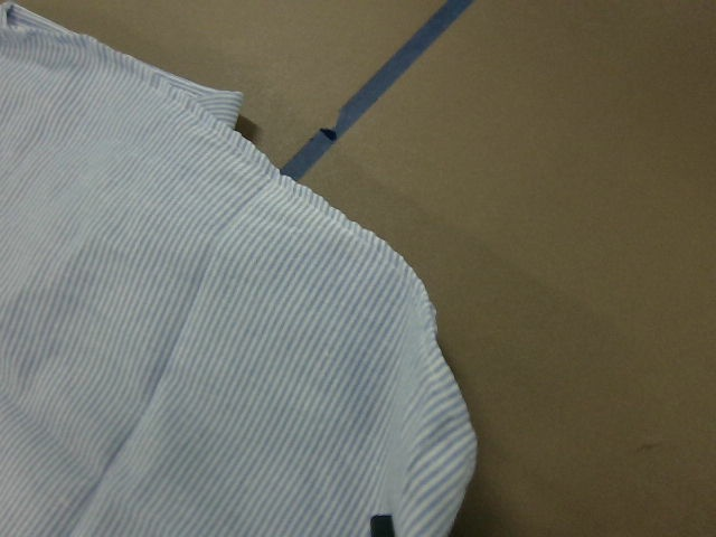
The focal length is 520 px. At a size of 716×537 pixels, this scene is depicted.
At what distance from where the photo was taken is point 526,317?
17.9 cm

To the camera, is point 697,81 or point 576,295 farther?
point 697,81

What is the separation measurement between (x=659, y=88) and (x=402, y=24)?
11.0cm

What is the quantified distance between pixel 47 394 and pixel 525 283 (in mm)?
176

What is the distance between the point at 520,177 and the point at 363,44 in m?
0.096

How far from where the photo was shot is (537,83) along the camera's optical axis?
21.0cm

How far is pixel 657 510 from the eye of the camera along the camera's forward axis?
6.10 inches

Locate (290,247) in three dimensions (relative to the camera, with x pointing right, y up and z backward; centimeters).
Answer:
(-2.4, 0.7, -17.9)

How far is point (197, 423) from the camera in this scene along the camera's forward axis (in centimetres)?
17.3

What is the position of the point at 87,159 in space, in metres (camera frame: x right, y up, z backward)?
(-0.111, 0.044, -0.211)

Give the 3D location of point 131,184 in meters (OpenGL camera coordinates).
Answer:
(-0.087, 0.032, -0.198)

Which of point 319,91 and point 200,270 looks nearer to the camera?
point 200,270

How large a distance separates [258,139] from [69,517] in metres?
0.160

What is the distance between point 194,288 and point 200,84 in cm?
11.1

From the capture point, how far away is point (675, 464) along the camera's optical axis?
0.158 m

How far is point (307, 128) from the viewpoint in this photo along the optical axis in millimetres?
224

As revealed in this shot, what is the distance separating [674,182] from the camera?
0.188 metres

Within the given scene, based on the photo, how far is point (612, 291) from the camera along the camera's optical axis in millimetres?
178

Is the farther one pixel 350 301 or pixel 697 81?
pixel 697 81

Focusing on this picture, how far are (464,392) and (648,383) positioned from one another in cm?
5.8

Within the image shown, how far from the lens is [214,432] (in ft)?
0.565
